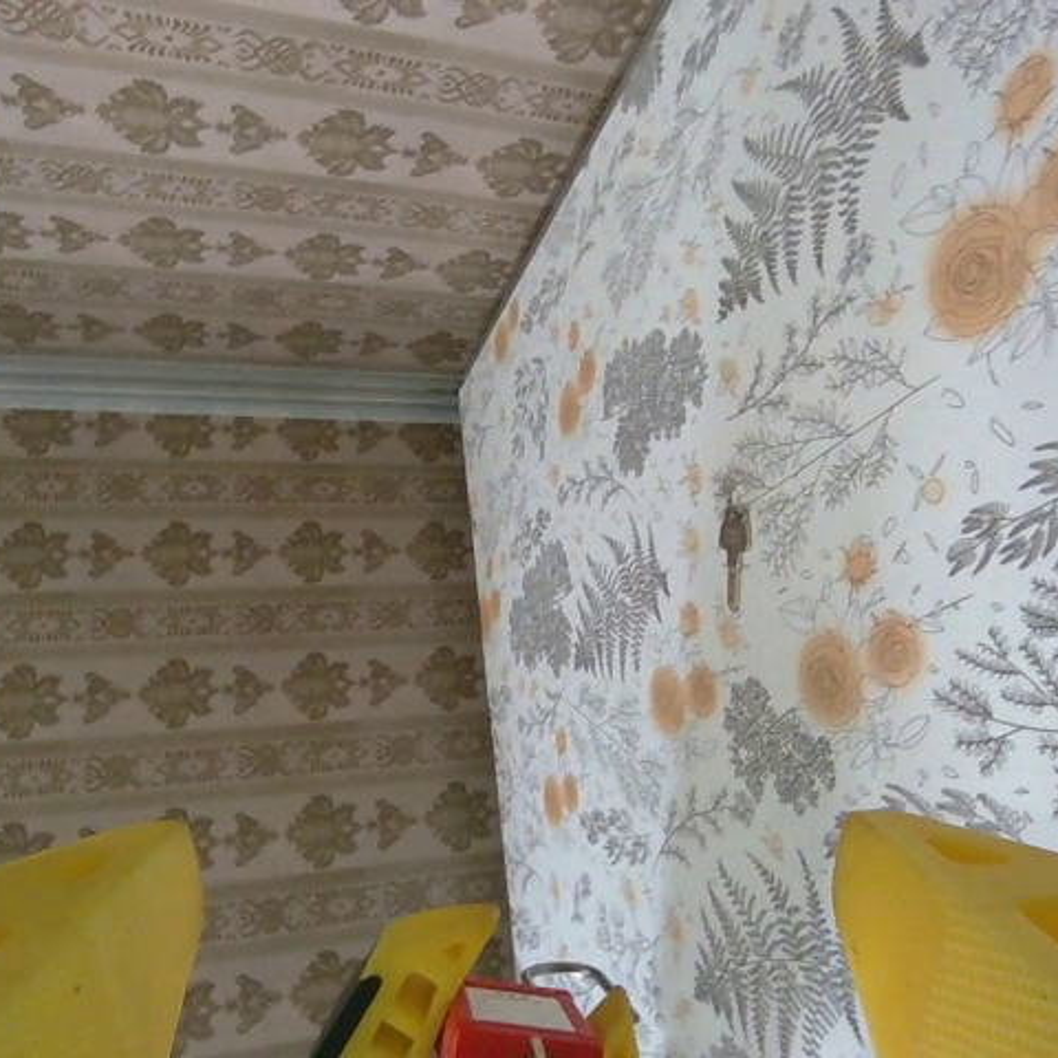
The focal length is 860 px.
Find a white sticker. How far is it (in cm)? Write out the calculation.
Pixel: (503, 1008)
Edge pixels: (469, 1003), (567, 1015)
Size in the image = √((567 − 469)² + (1015 − 1003)²) = 99 px
Real size ≈ 2.7 cm
Depth = focal length × real size ÷ size in the image = 860 × 2.7 ÷ 99 = 23.5 cm
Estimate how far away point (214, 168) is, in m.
0.647
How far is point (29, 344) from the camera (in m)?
0.843
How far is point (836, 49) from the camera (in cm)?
36.2
